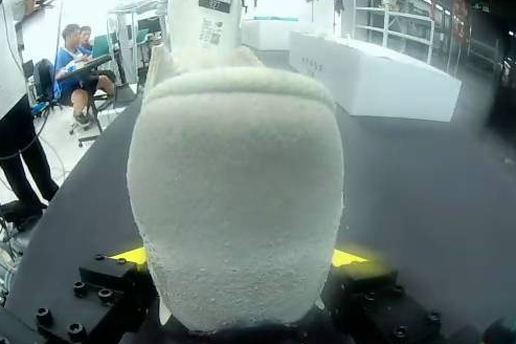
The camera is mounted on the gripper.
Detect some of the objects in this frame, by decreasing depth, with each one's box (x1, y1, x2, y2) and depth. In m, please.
1. black desk: [58, 55, 112, 82]; 1.495 m
2. white rectangular counter: [241, 20, 301, 51]; 0.847 m
3. white rectangular counter: [289, 31, 461, 122]; 0.268 m

